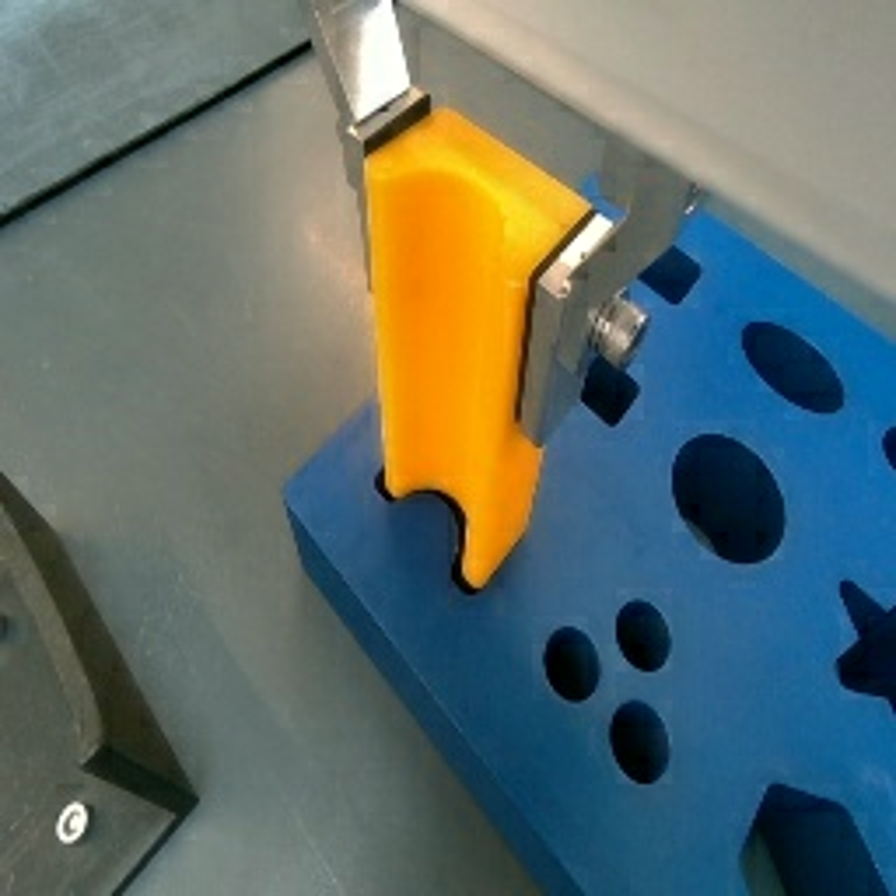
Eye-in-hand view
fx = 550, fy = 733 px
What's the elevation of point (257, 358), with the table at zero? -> About 0.0 inches.
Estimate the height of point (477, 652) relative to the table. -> About 1.9 inches.
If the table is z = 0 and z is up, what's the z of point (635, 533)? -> About 1.9 inches.
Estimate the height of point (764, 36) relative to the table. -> About 7.6 inches.
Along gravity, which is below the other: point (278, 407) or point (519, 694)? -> Point (278, 407).
